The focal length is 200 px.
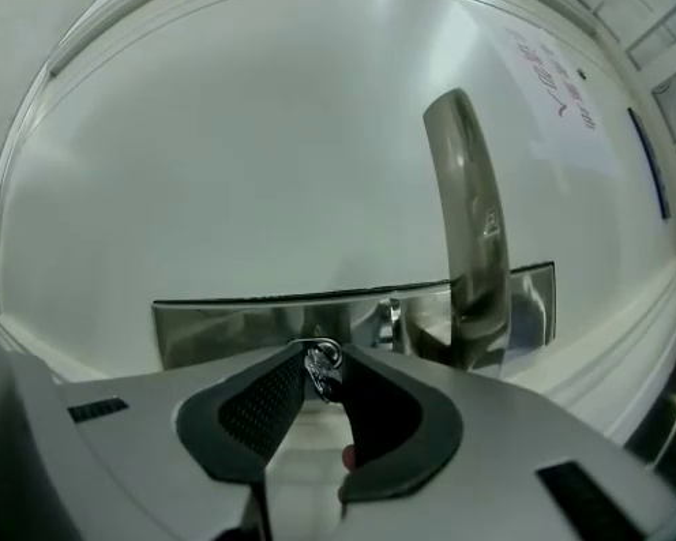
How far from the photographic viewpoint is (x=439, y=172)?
0.257ft

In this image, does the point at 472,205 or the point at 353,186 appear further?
the point at 353,186

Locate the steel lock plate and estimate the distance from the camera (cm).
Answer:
(226, 327), 12.8 cm

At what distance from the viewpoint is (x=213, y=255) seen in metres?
0.136

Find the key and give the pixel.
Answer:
(323, 376)

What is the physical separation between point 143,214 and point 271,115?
14.3 centimetres

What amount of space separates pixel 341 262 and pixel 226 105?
0.170 meters

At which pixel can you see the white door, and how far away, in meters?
(266, 116), 0.133 meters

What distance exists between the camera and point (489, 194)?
0.066 meters

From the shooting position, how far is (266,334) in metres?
0.128

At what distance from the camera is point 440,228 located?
0.138 m

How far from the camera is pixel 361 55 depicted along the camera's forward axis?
0.131 m

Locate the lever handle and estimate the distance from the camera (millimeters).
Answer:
[468,220], 71 millimeters

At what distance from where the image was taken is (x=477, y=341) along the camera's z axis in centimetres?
7.1

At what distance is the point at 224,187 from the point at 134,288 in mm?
124

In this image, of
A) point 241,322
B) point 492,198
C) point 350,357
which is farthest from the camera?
point 241,322

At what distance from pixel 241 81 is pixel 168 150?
0.095m

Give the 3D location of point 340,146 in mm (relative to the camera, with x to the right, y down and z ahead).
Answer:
(3, -91, 135)

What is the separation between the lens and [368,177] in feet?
0.447

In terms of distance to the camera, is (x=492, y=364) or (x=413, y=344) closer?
(x=492, y=364)

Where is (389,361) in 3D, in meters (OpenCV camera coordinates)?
(0.025, 0.044, 0.096)
